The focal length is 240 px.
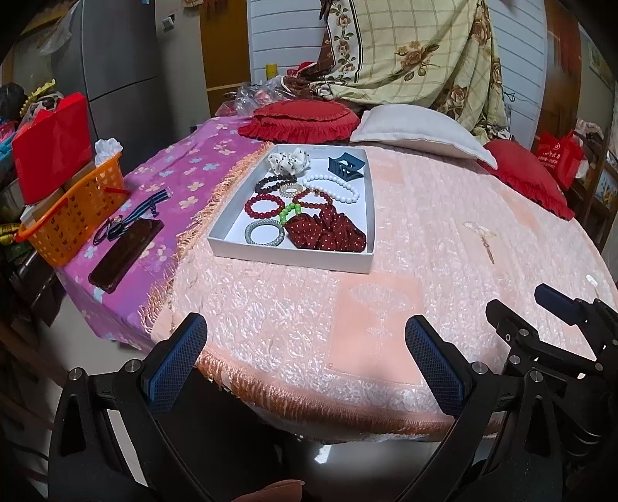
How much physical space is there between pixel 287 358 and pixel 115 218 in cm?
46.1

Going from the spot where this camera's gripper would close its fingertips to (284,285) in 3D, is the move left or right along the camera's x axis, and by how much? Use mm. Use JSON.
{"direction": "left", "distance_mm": 24}

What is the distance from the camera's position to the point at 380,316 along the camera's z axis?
23.7 cm

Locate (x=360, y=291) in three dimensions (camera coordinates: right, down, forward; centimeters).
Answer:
(6.2, 4.4, 26.1)

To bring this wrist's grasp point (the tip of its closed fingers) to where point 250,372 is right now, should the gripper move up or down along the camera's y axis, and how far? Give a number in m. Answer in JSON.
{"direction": "down", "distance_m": 0.077}

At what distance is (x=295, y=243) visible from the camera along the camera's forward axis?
31.4 cm

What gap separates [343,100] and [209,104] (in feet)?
3.182

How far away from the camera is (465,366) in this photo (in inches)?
2.55

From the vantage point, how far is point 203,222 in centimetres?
36.0

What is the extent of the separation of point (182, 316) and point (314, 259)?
0.536 ft

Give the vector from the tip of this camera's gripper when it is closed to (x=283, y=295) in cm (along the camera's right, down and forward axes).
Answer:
(-2.4, 1.2, 12.8)

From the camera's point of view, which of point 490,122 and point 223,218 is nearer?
point 223,218

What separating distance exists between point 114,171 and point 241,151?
0.341m

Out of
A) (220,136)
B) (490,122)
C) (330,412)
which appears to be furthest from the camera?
(490,122)

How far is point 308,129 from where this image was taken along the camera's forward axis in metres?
0.569

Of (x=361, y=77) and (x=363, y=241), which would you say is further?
(x=361, y=77)

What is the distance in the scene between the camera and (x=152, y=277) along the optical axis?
11.11 inches

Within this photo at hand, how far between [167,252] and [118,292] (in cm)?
10.1

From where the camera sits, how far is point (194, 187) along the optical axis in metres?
0.457

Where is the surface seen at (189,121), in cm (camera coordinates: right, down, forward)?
(-85.8, -96.9, 141.4)

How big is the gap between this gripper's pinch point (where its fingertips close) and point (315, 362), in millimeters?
100

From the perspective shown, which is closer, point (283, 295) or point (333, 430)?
point (333, 430)

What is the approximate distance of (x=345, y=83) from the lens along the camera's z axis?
895 mm

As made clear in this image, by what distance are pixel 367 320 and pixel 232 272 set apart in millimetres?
168

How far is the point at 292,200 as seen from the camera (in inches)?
15.31

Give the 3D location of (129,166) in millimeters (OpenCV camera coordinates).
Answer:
(-1007, -493, 1017)

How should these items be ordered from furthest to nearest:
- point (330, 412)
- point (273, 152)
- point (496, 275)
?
1. point (273, 152)
2. point (496, 275)
3. point (330, 412)
